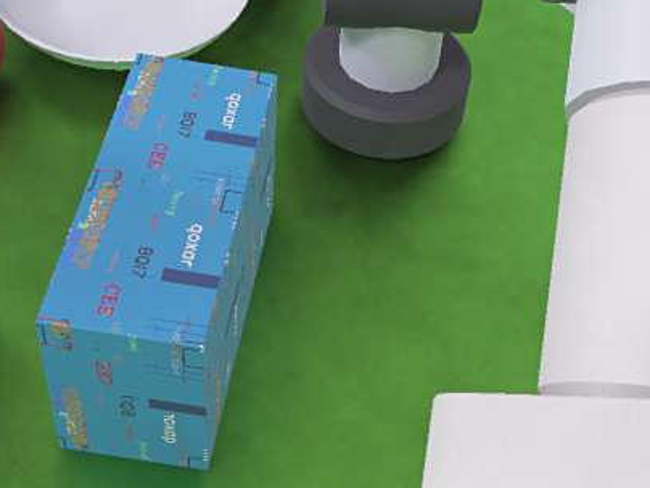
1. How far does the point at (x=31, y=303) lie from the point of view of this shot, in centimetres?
63.1 cm.
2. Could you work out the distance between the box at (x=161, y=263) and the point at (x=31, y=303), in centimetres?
Best guess: 12.8 cm.
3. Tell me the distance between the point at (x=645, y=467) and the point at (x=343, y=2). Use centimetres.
They're about 41.3 cm apart.
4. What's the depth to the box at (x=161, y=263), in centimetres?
The box at (x=161, y=263) sits about 53.0 cm away.
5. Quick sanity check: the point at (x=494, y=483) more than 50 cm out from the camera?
no
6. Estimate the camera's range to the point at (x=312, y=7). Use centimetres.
79.0 cm.
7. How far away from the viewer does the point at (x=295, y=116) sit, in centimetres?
Around 72.7 cm.
